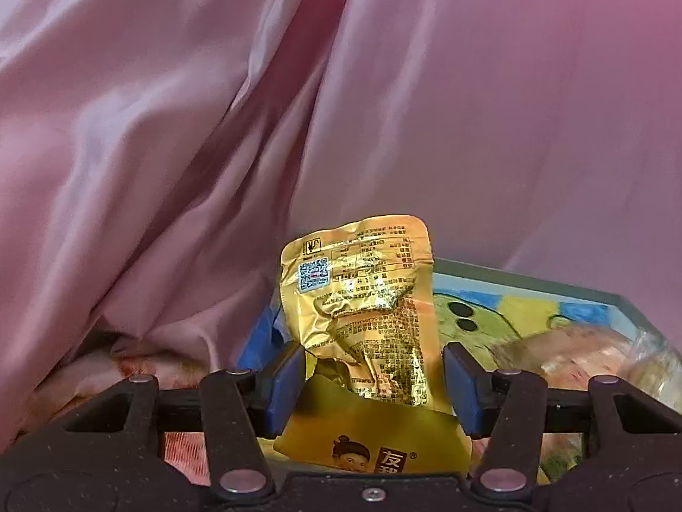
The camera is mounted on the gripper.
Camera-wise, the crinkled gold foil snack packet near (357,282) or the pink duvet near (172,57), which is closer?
the crinkled gold foil snack packet
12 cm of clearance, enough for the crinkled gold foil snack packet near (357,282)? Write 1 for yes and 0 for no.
1
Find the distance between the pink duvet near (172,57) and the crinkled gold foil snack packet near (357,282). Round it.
10 in
